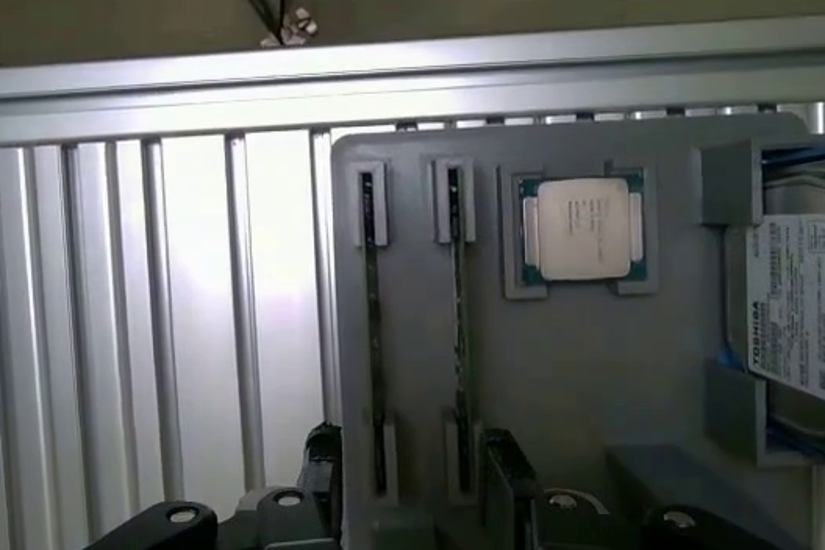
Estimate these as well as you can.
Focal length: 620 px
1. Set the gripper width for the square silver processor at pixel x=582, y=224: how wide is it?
0.049 metres.
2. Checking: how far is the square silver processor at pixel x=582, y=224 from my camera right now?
0.255 metres.
